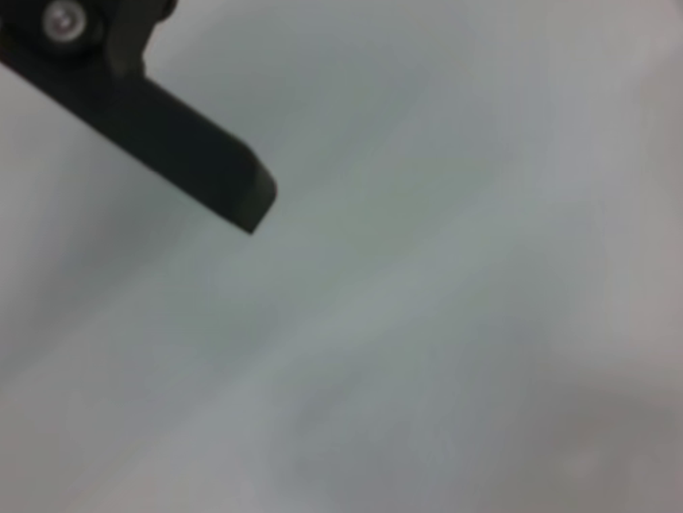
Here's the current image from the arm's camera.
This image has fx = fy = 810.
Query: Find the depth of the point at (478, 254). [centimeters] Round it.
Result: 20 cm.
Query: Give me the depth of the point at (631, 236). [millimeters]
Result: 190 mm.
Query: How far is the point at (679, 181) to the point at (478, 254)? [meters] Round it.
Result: 0.05 m.
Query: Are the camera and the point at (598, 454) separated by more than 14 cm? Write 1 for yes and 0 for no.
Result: 1
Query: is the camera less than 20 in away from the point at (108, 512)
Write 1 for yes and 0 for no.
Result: 1
